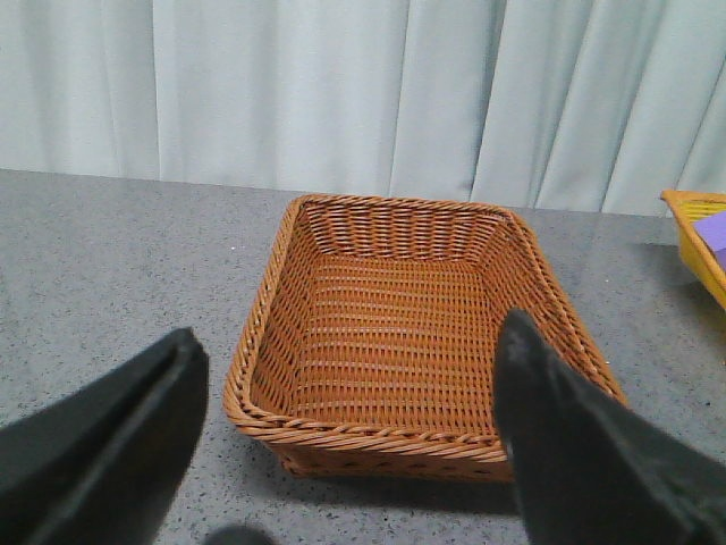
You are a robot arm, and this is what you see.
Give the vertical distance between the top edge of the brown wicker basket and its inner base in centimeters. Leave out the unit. 5.8
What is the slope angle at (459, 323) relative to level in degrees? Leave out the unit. 0
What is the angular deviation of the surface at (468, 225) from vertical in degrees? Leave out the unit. 16
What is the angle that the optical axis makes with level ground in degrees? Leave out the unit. 30
